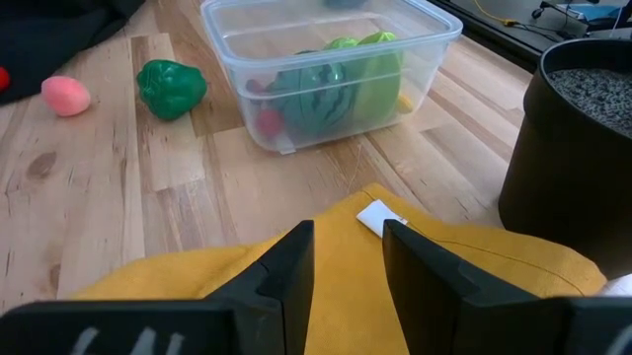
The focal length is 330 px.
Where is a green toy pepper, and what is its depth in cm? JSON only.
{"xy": [172, 83], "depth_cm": 25.6}
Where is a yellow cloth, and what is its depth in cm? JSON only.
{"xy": [354, 323], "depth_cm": 16.1}
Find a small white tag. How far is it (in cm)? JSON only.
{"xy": [376, 213], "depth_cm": 19.4}
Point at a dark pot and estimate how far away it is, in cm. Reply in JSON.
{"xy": [565, 203], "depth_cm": 15.8}
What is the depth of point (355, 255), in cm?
18.2
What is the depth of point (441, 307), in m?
0.065
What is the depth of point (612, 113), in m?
0.163
